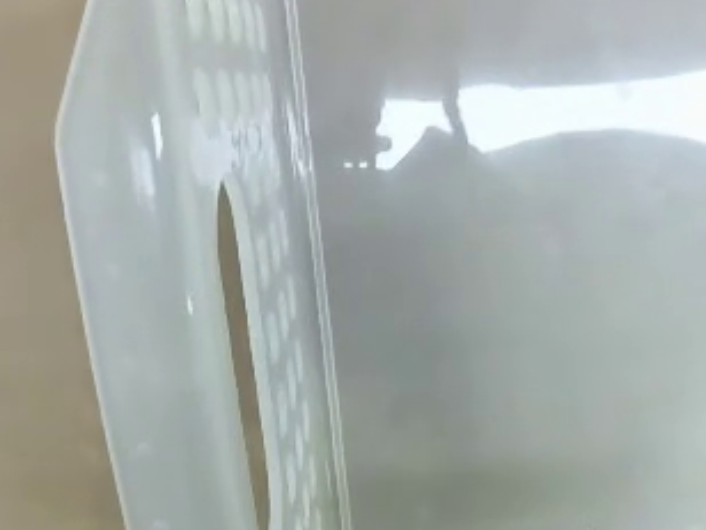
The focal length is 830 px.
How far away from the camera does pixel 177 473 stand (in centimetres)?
9.4

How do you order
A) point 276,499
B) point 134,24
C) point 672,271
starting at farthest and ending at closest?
point 672,271 > point 276,499 > point 134,24

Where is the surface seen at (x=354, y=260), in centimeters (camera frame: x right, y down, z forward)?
(0.0, -0.1, 15.9)

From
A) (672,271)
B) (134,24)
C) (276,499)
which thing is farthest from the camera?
(672,271)

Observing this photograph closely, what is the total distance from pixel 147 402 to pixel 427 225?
0.079 metres

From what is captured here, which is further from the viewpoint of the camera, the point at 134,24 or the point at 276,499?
the point at 276,499

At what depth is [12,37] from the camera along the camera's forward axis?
5.82 inches

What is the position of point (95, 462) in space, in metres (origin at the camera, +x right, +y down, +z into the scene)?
(-0.055, 0.042, 0.168)

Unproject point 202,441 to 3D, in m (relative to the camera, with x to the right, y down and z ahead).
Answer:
(-0.017, 0.020, 0.094)

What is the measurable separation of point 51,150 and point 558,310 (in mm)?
104

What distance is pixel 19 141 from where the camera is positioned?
0.153 meters

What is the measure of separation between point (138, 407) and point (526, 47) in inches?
3.92

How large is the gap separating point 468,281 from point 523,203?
0.060 ft

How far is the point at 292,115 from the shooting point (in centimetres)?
15.1

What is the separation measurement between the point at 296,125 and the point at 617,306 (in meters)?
0.073

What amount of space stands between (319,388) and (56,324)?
5.5 centimetres

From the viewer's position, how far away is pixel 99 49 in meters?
0.082

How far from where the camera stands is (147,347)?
90 millimetres

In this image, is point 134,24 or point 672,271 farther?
point 672,271

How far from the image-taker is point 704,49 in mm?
150

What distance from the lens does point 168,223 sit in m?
0.089

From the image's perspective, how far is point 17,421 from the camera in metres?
0.166
